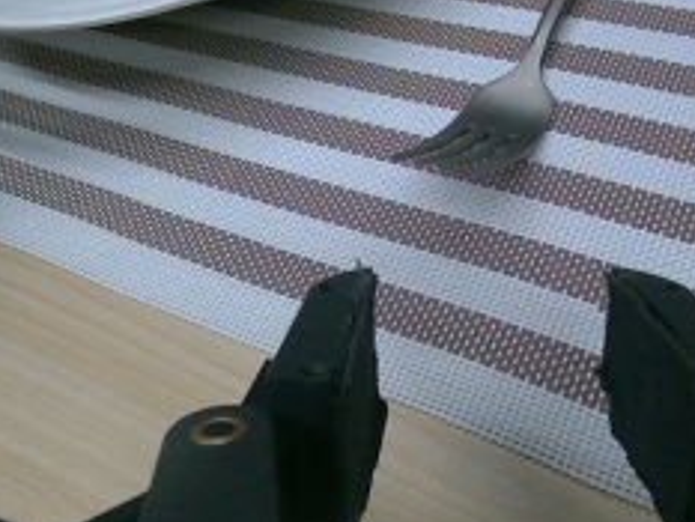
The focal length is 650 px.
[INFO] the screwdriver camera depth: Not found.
[INFO] fork position in the image: x=517, y=90
